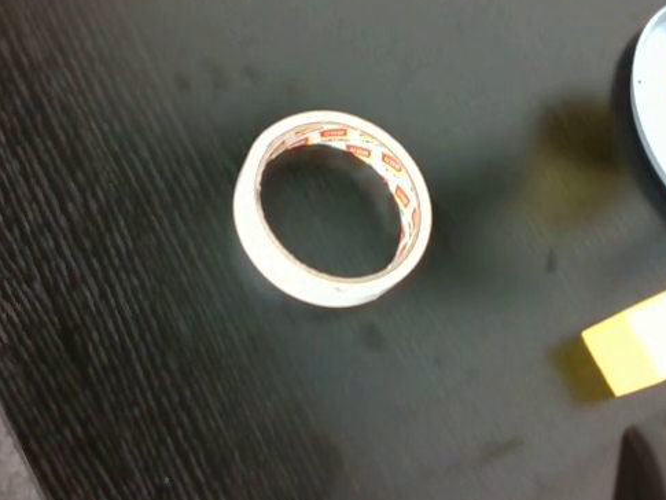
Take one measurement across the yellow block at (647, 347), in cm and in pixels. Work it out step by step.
Real size ≈ 3.5 cm
Opposite edges: (628, 309), (663, 380)
Apparent size = sqrt((663 - 628)^2 + (380 - 309)^2) = 79 px
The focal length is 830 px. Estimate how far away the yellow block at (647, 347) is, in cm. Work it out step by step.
Distance = focal length * real size / apparent size = 830 * 3.5 / 79 = 36.8 cm
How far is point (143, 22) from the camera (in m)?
0.378
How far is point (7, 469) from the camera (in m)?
0.298
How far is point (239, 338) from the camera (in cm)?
34.3
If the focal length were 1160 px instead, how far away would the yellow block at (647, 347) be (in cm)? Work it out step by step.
Distance = focal length * real size / apparent size = 1160 * 3.5 / 79 = 51.4 cm
